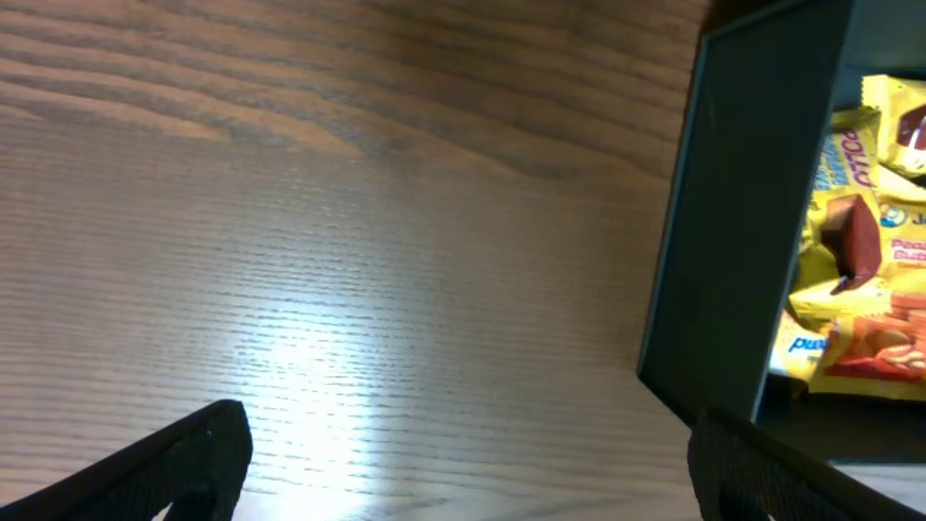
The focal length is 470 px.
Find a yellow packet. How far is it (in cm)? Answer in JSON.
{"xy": [891, 94], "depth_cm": 24.2}
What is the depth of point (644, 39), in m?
0.228
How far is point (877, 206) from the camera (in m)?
0.210
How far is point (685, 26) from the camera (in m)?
0.230
